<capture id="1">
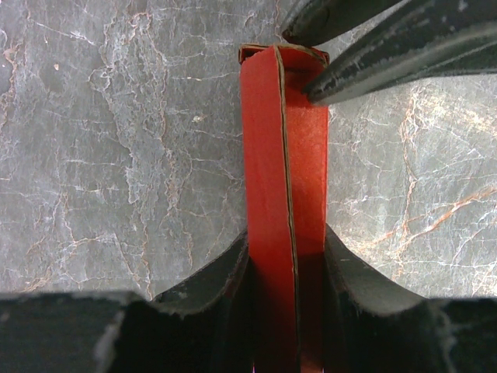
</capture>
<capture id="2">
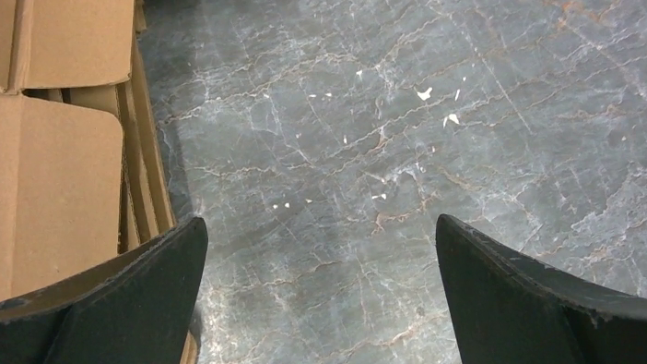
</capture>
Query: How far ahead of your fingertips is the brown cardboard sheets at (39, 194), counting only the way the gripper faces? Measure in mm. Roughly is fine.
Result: 34 mm
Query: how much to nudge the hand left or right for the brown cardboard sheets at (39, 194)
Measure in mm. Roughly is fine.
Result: 134 mm left
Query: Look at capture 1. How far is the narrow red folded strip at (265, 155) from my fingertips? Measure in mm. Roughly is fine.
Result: 64 mm
